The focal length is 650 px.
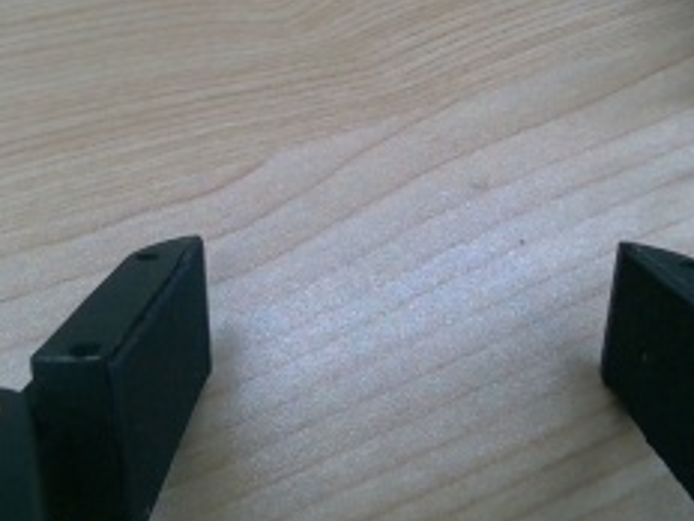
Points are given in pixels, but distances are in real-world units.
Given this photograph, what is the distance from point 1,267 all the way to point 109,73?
1.89 inches

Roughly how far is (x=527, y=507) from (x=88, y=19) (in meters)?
0.134

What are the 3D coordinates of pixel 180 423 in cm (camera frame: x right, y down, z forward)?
(-2.1, 2.0, 8.1)

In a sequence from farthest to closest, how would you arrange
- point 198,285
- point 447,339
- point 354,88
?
point 354,88
point 447,339
point 198,285

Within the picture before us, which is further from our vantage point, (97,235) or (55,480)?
(97,235)

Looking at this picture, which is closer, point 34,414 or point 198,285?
point 34,414

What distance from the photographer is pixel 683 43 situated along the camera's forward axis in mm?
145

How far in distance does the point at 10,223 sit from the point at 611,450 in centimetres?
11.2

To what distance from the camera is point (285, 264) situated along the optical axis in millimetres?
118

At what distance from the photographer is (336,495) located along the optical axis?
10.0 centimetres

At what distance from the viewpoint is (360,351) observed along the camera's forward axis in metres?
0.111

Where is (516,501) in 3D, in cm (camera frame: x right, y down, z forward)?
(2.6, 3.7, 10.0)

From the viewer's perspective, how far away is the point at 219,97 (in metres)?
0.135

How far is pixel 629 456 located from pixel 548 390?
16mm

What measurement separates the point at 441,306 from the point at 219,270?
0.040 meters

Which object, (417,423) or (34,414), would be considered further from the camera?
(417,423)

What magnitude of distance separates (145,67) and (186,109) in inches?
0.61

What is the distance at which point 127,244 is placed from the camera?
0.390ft

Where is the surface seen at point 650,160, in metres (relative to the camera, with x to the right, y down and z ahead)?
(0.061, -0.020, 0.130)

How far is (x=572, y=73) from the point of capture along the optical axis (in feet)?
0.461

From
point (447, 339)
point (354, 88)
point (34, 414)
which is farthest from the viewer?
point (354, 88)

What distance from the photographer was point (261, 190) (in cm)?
12.5

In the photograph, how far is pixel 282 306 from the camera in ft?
0.374
